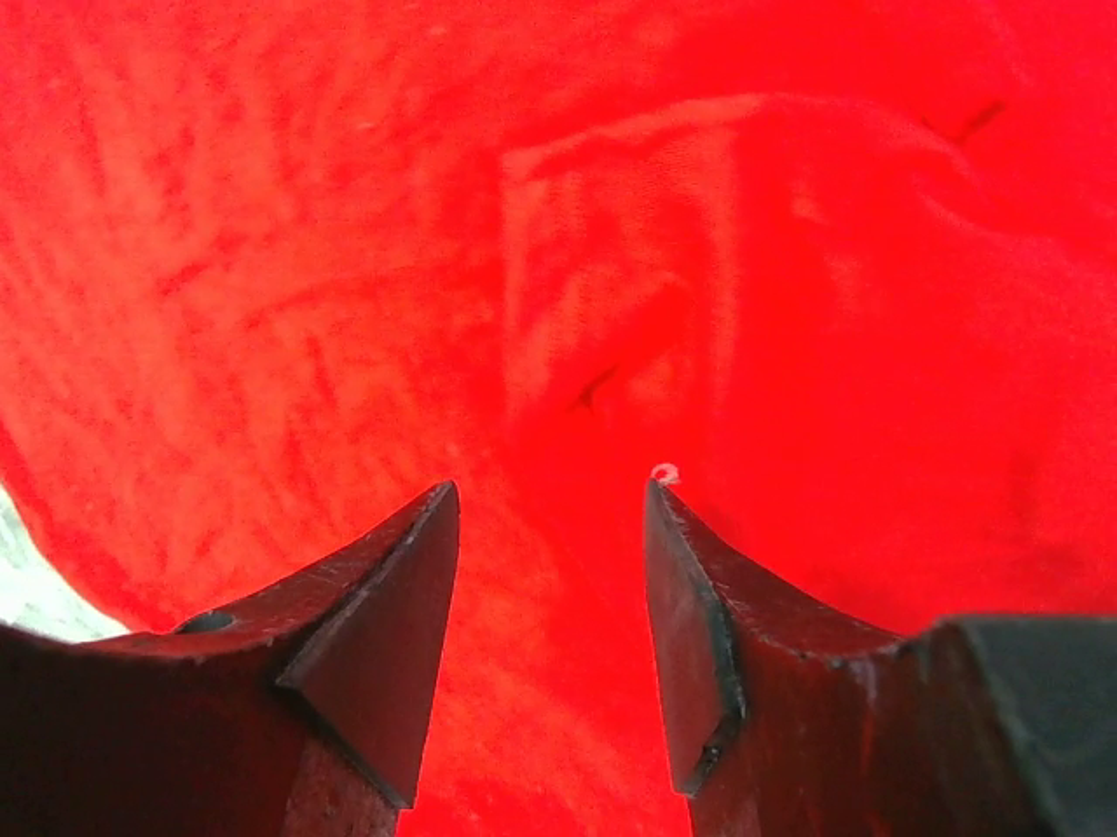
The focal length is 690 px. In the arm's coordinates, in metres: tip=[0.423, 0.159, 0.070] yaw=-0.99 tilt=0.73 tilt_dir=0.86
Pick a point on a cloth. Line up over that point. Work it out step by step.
Cloth: pixel (339, 257)
Spot straight below the gripper: (599, 446)
Offset right in the image ≈ -0.080 m
Offset up in the image ≈ 0.055 m
Image right, in the arm's axes = (cos(yaw), sin(yaw)) = (cos(-0.99), sin(-0.99)) = (0.549, -0.836)
Image up, in the arm's axes = (-sin(yaw), cos(yaw)) = (0.836, 0.549)
Move = offset right × image right + offset up × image up = -0.080 × (0.549, -0.836) + 0.055 × (0.836, 0.549) = (0.002, 0.097) m
Target = tip + move = (0.423, 0.159) + (0.002, 0.097) = (0.425, 0.256) m
Length of the move = √(0.002² + 0.097²) = 0.097 m
Lined up already (within 0.02 m)? 0.097 ≥ 0.02, so no
